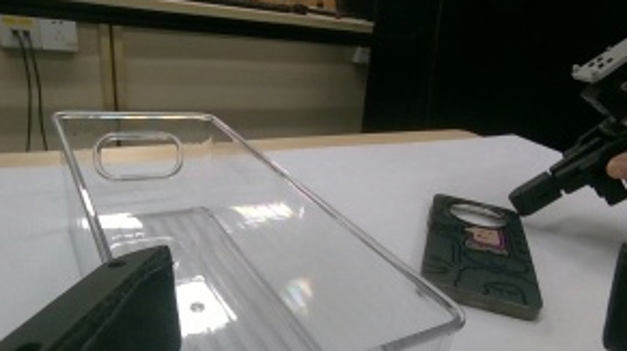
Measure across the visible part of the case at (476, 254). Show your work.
Real size ≈ 7.9 cm
Edge pixels: (424, 242), (535, 269)
Size in the image = √((535 − 424)² + (269 − 242)²) = 114 px
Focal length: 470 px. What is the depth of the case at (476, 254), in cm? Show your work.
Distance from the camera = focal length × real size / size in the image = 470 × 7.9 / 114 = 32.6 cm
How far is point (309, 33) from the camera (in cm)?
129.6
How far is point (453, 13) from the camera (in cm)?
153.4
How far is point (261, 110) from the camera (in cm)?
176.3
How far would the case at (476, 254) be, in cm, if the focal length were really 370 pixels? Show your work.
Distance from the camera = focal length × real size / size in the image = 370 × 7.9 / 114 = 25.6 cm
